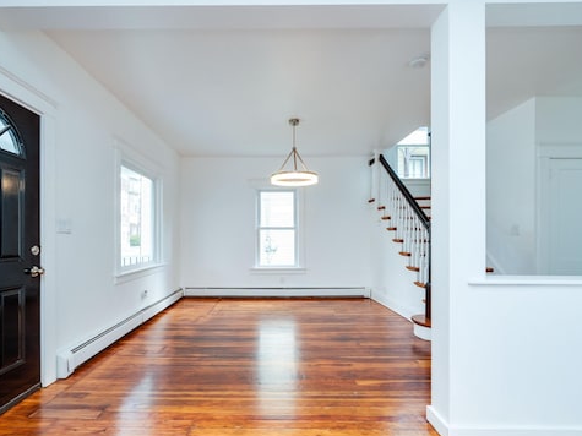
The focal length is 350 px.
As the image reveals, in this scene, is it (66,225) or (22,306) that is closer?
(22,306)

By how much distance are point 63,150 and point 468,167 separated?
9.33 feet

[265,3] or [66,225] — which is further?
[66,225]

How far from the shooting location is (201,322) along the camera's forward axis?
14.3 feet

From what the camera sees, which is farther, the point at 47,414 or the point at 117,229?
the point at 117,229

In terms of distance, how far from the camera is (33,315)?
7.33ft

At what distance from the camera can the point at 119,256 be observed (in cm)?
365

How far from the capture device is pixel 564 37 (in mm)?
2785

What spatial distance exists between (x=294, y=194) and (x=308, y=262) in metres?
1.30

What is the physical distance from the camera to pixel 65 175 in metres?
2.64

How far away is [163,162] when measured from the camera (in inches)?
207

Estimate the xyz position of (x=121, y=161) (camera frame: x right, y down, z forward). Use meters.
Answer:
(-1.94, -0.65, 3.82)

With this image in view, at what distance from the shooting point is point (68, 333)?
261 cm

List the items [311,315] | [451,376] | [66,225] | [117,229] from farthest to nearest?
[311,315] → [117,229] → [66,225] → [451,376]

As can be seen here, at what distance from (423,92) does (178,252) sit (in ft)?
14.9

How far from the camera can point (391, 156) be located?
724 cm

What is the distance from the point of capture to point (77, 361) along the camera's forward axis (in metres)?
2.67

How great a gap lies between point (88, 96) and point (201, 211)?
343 centimetres

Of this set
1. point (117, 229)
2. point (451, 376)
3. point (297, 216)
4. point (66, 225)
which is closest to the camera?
point (451, 376)

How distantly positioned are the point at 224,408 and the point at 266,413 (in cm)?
28

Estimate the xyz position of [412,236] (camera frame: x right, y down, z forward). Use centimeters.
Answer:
(156, 26, 465)

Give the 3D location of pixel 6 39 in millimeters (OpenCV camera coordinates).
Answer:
(-1777, -1110, 2065)

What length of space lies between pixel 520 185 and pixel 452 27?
113 inches
